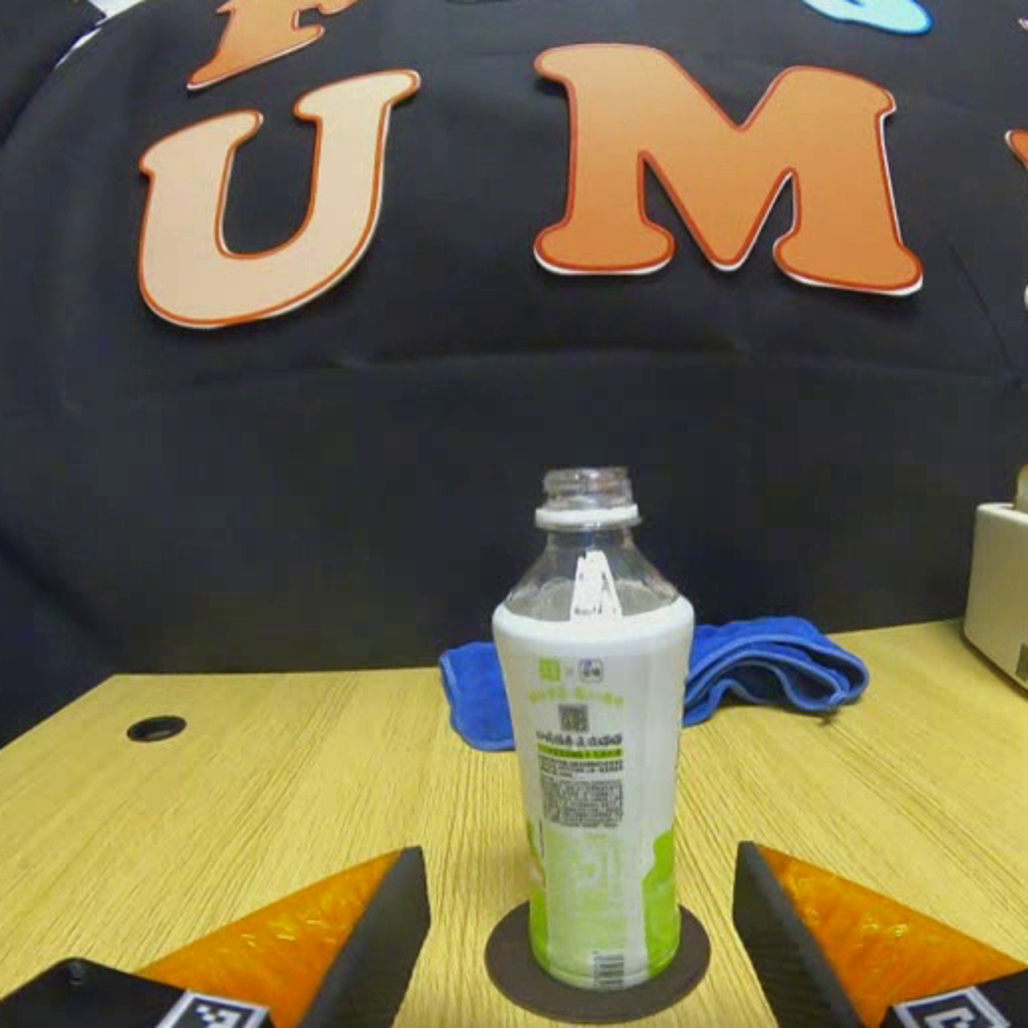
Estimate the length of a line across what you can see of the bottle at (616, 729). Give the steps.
Physical span ≈ 4.8 cm
Endpoints: (510, 724), (679, 733)
Span in the image = sqrt((679 - 510)^2 + (733 - 724)^2) = 169 px
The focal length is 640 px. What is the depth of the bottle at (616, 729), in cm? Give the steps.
Depth = focal length * physical span / span in the image = 640 * 4.8 / 169 = 18.2 cm
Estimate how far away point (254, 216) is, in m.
0.453
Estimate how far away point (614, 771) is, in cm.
17.0
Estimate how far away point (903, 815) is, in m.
0.310
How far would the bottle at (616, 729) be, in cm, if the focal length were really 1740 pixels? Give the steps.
Depth = focal length * physical span / span in the image = 1740 * 4.8 / 169 = 49.4 cm
